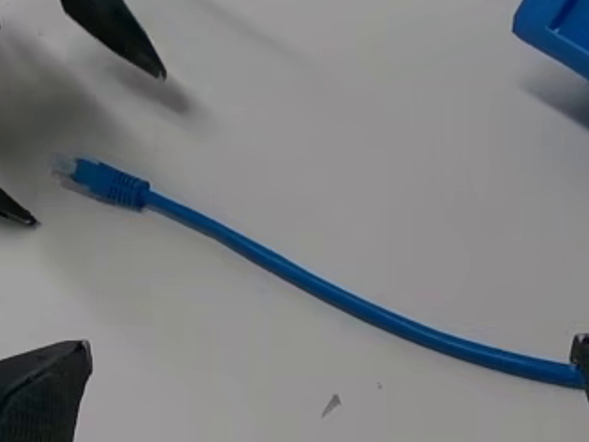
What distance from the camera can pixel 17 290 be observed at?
0.234 meters

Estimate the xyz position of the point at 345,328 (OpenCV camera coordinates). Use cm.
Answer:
(1.5, 3.1, 20.5)

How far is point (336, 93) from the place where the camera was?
283 millimetres

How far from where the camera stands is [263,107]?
282 mm

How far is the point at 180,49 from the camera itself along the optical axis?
0.317m

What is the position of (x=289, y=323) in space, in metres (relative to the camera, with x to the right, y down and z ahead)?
(-0.002, 0.030, 0.209)

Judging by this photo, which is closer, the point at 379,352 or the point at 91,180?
the point at 379,352

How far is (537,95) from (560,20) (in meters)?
0.040

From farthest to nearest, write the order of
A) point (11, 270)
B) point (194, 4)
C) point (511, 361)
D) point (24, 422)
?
point (194, 4) → point (11, 270) → point (511, 361) → point (24, 422)

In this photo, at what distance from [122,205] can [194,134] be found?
42 millimetres

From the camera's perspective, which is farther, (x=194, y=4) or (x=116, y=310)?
(x=194, y=4)

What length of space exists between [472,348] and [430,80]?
12.4 cm

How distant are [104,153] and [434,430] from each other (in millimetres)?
166

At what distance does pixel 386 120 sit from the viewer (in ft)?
0.877

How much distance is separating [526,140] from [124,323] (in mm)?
148

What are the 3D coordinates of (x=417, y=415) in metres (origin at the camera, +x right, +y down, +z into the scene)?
(0.032, 0.051, 0.183)

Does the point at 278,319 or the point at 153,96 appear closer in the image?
the point at 278,319

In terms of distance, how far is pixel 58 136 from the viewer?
287mm

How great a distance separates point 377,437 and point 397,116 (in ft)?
0.422

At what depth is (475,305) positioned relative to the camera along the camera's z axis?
20.6cm

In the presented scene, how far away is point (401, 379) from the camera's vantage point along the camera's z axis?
19.2 cm

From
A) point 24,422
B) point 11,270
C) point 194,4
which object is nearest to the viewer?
point 24,422

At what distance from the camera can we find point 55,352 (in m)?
0.092
